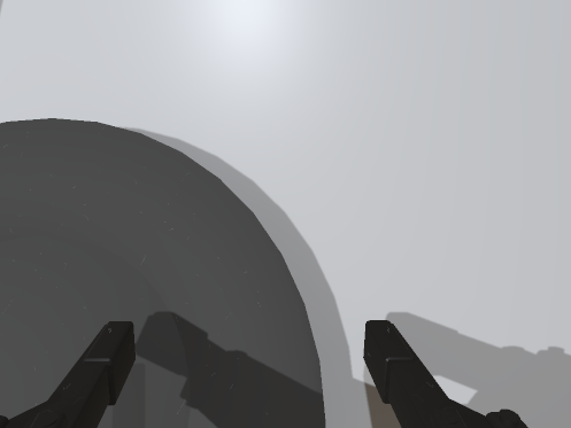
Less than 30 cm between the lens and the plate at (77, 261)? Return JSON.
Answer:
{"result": true}
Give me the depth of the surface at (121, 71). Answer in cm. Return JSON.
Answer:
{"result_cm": 19.7}
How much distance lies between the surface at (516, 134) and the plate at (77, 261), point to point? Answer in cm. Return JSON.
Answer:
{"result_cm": 19.5}
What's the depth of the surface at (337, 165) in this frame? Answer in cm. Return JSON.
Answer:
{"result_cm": 18.6}
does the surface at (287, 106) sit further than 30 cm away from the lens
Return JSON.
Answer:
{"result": false}
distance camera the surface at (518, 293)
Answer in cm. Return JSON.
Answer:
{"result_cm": 17.3}
